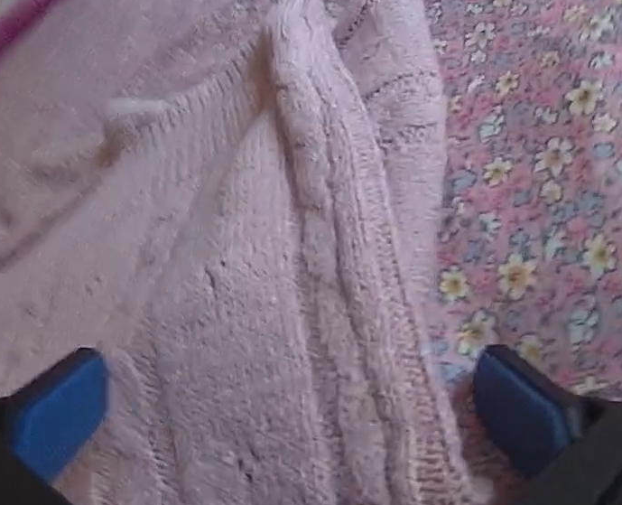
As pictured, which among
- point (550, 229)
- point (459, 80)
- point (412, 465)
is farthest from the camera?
point (459, 80)

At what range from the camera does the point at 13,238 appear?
392 millimetres

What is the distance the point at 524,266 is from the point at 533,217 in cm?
1.4

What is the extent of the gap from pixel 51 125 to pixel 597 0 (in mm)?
447

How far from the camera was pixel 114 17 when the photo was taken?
614 millimetres

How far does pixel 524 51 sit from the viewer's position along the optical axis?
0.637 feet

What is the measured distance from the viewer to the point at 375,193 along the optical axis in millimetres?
170

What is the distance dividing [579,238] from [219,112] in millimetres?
164

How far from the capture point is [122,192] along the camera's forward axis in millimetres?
288

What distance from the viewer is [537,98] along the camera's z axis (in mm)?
179

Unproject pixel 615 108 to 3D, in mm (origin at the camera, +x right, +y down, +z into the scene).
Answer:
(78, -35, 157)

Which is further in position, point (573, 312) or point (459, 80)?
point (459, 80)

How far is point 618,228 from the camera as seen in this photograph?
0.139 metres

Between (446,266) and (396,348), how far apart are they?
0.112 feet

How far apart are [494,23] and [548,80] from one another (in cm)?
4.4

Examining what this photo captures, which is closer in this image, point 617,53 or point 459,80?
point 617,53

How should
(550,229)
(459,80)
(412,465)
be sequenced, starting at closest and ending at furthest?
(412,465)
(550,229)
(459,80)

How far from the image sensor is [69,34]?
0.751 meters

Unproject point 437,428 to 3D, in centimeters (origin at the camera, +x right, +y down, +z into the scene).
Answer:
(2.6, 3.6, 13.3)

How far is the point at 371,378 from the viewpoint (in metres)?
0.141

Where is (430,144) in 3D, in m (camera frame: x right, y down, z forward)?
(0.034, -0.030, 0.187)

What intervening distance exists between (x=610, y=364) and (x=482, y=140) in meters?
0.081
